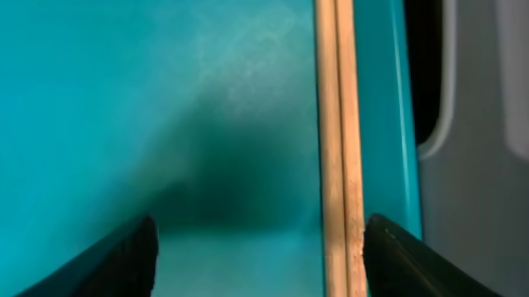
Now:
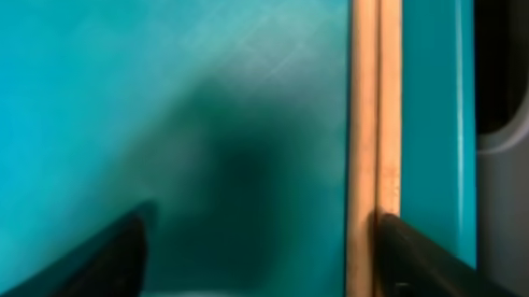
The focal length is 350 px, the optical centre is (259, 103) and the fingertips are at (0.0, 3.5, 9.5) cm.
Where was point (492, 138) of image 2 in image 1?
[421, 147]
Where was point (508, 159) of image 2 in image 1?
[431, 164]
